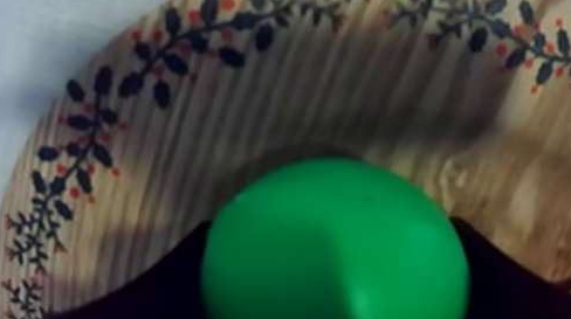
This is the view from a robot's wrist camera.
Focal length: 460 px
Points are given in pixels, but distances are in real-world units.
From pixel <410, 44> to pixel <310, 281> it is 8 centimeters.
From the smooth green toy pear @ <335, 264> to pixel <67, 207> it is 10 centimeters.
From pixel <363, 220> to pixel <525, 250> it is 9 centimeters.
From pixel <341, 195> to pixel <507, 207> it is 8 centimeters.
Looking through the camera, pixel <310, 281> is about 9 centimeters away.
